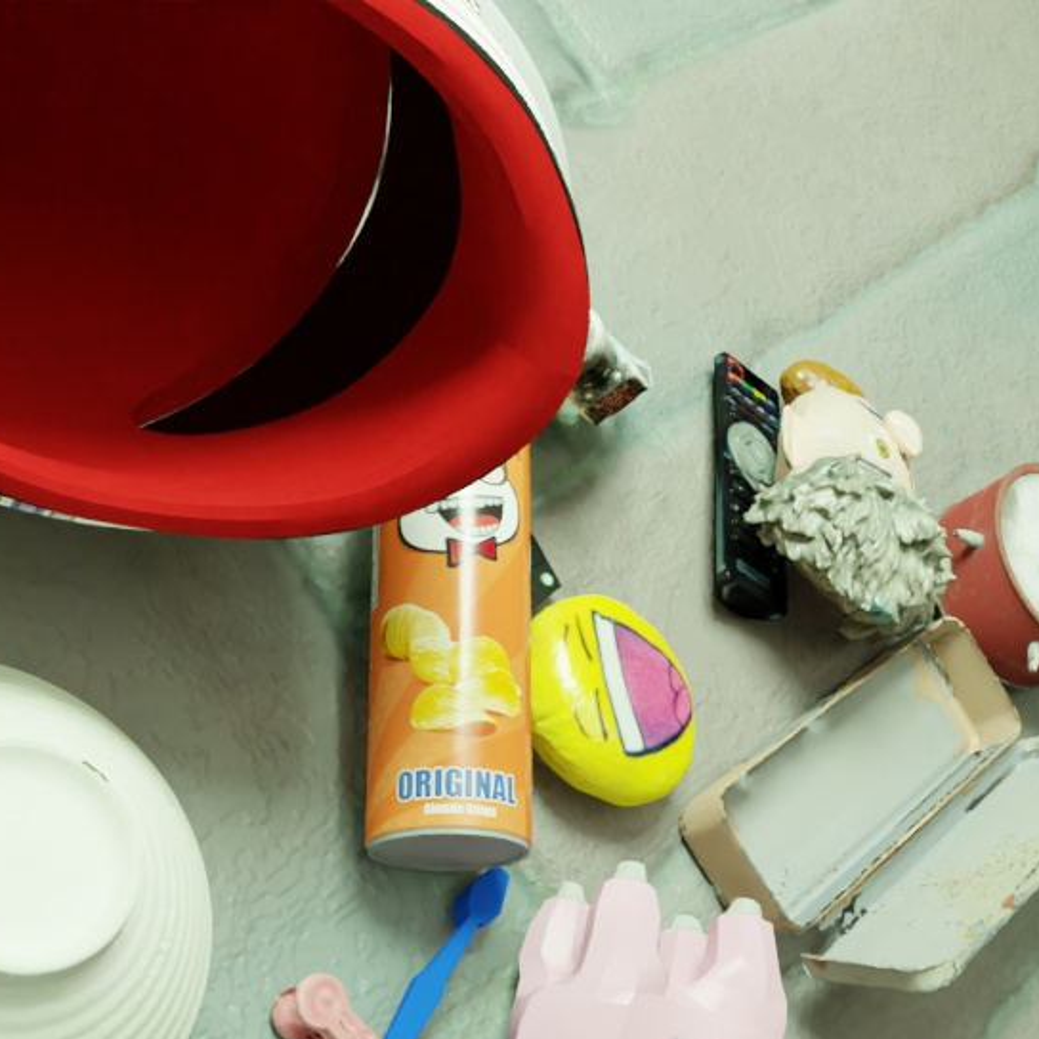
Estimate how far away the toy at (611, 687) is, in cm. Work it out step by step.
Edge pixels: (611, 597), (611, 804)
Physical span parallel to the image plane ≈ 8.7 cm
Span in the image = 804 − 597 = 207 px
Focal length ≈ 1750 px
Distance = focal length × physical span ÷ span in the image = 1750 × 8.7 ÷ 207 = 73.6 cm
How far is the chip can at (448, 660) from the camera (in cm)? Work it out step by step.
Edge pixels: (459, 490), (459, 873)
Physical span parallel to the image plane ≈ 15.0 cm
Span in the image = 873 − 490 = 383 px
Distance = focal length × physical span ÷ span in the image = 1750 × 15.0 ÷ 383 = 68.5 cm
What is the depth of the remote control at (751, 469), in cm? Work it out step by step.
Edge pixels: (748, 367), (751, 620)
Physical span parallel to the image plane ≈ 12.3 cm
Span in the image = √((751 − 748)² + (620 − 367)²) = 253 px
Distance = focal length × physical span ÷ span in the image = 1750 × 12.3 ÷ 253 = 85.1 cm
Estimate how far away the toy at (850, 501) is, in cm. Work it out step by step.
Edge pixels: (848, 381), (850, 636)
Physical span parallel to the image plane ≈ 12.3 cm
Span in the image = √((850 − 848)² + (636 − 381)²) = 255 px
Distance = focal length × physical span ÷ span in the image = 1750 × 12.3 ÷ 255 = 84.4 cm
